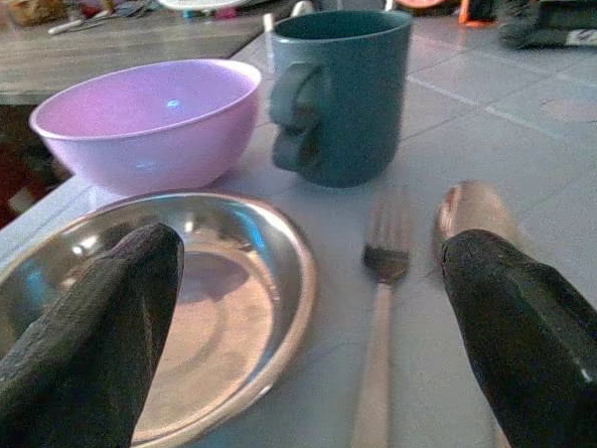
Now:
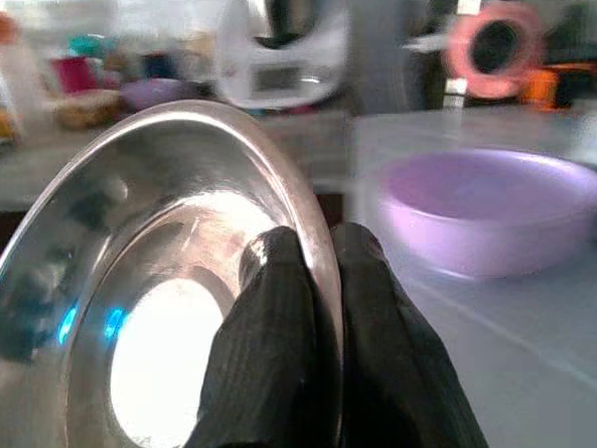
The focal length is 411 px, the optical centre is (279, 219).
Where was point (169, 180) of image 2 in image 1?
out of view
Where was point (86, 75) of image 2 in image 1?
out of view
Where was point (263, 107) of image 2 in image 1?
[190, 8]
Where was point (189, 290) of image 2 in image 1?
out of view
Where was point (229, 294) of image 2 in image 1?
out of view
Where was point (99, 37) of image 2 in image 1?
out of view
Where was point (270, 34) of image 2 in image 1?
out of view
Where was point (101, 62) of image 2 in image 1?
out of view
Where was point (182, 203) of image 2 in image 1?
out of view
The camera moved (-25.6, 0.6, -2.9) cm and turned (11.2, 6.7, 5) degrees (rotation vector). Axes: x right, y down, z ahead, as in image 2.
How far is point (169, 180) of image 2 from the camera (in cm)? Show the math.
Same point in image 1: out of view, so can't triangulate
Depth: about 15.1 cm
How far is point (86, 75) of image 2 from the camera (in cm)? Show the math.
Same point in image 1: out of view, so can't triangulate
Depth: about 103.2 cm
